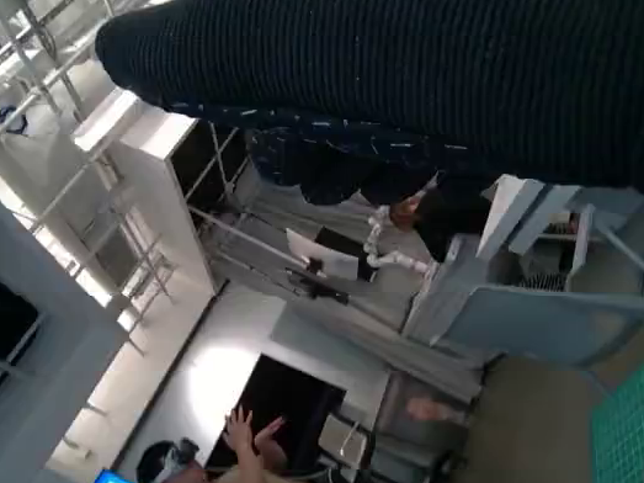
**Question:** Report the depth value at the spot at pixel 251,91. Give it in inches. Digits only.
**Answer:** 3.4

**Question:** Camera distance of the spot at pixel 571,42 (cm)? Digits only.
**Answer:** 6.5

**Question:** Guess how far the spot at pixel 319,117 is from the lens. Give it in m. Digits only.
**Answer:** 0.084

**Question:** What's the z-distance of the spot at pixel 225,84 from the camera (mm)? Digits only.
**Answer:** 88

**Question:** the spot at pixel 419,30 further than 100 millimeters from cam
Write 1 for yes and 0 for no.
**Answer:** 0

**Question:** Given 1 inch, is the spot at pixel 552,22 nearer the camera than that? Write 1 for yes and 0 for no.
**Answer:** 0

